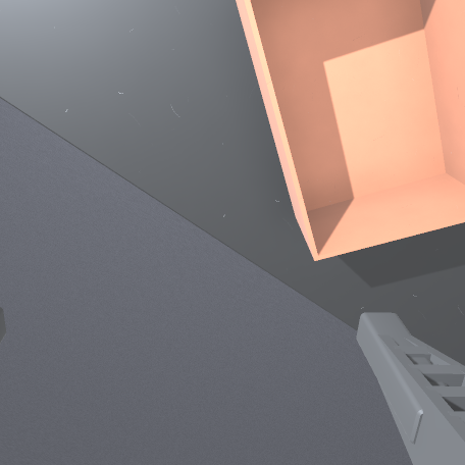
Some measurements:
Q1. How would the gripper need to translate, in its own coordinates, for its tips to touch the bin at (381,88) in mm? Roughly is fine.
A1. 170 mm right, then 17 mm up, then 301 mm forward

Q2. how far do the fingers have to go forward to get to pixel (353,263)
(in mm) Roughly is fine.
A2. roughly 303 mm

Q3. how much left or right till im lined up with pixel (353,263)
(in mm) Roughly is fine.
A3. 169 mm right

